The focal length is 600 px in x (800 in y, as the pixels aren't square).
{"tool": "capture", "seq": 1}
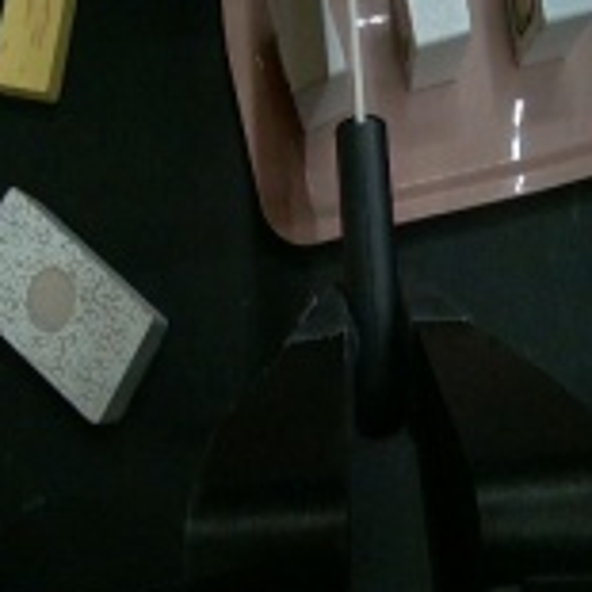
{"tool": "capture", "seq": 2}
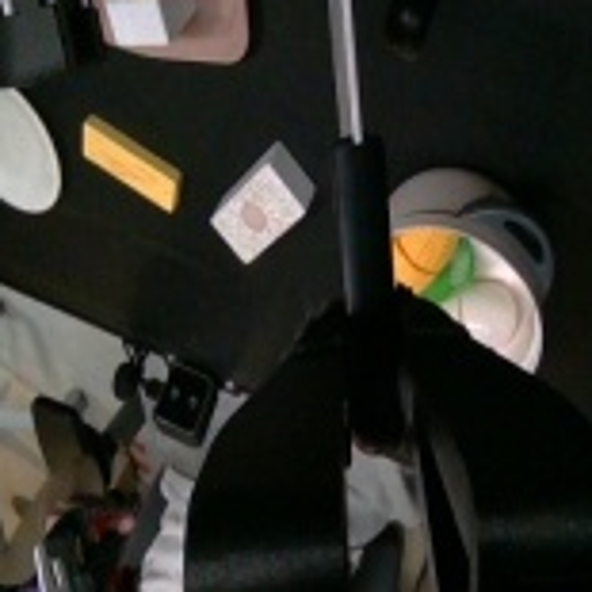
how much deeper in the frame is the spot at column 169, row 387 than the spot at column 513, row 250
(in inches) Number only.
10.3
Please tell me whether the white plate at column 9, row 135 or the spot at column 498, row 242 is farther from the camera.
white plate at column 9, row 135
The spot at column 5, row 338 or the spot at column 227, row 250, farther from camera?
spot at column 5, row 338
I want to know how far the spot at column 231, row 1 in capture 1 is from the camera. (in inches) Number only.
9.7
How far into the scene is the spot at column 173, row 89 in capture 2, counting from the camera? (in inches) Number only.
16.2
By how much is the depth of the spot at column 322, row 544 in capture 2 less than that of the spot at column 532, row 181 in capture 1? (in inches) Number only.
6.0
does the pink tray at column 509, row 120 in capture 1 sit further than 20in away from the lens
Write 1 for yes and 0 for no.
0
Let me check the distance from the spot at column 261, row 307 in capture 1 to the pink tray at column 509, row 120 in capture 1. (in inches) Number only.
4.6
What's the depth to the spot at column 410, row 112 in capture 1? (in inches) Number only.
9.5
